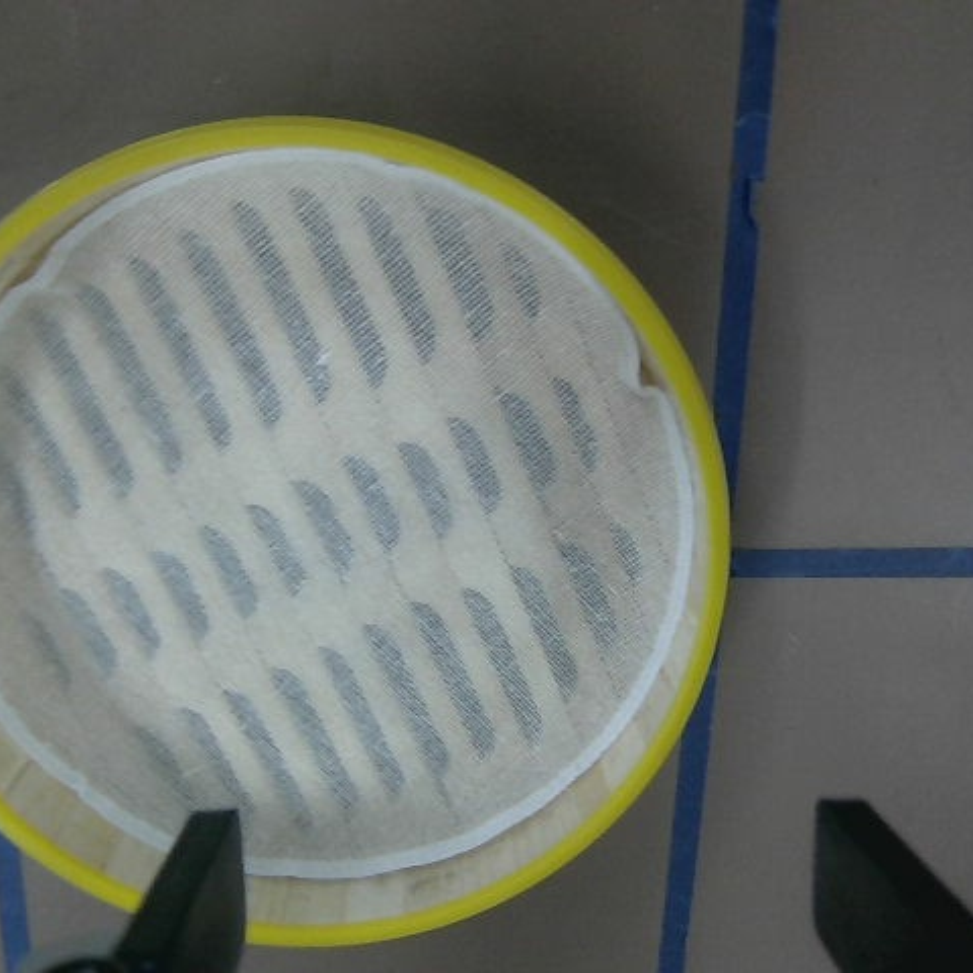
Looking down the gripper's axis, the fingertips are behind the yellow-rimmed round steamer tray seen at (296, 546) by 12.5 cm.
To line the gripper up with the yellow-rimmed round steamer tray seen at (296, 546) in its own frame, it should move 5.9 cm left and 2.6 cm up.
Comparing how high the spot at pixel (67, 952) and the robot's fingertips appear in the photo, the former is lower.
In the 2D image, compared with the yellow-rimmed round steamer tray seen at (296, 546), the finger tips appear lower.
